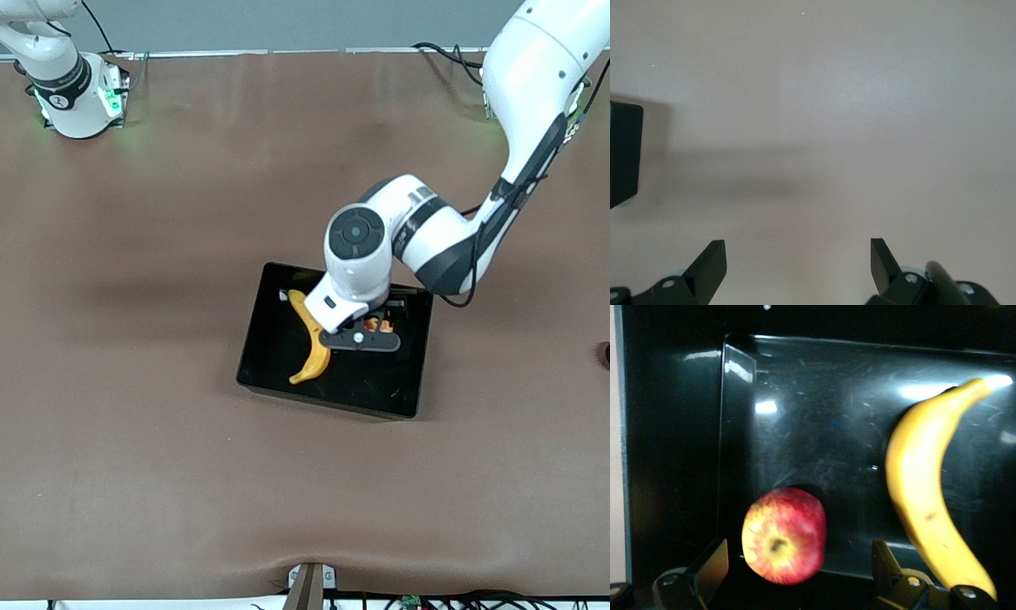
Find the distance between the spot at pixel x=809, y=400 and the camera. Measure in cm. Format: JSON
Answer: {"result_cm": 22.2}
Find the distance between the spot at pixel x=884, y=496 and the camera. Measure in cm. Format: JSON
Answer: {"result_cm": 22.7}
Find the distance between the box floor at x=819, y=432 and the camera. Measure in cm. Format: JSON
Answer: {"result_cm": 22.5}
Find the distance between the banana at x=924, y=496 and the camera. Measure in cm. Format: JSON
Answer: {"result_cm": 18.5}
